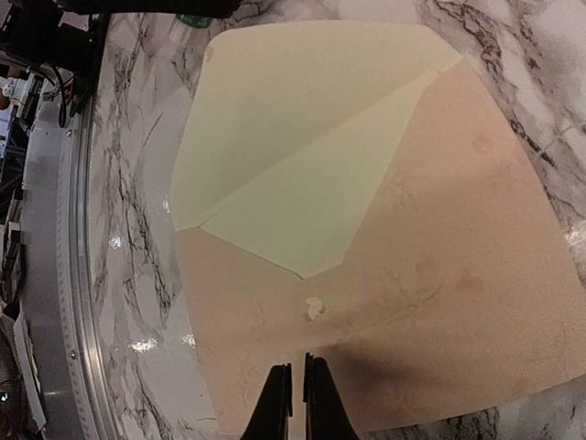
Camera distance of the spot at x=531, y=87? Its depth is about 77 millimetres.
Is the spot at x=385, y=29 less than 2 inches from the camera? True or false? false
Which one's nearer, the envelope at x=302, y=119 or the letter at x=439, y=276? It looks like the letter is nearer.
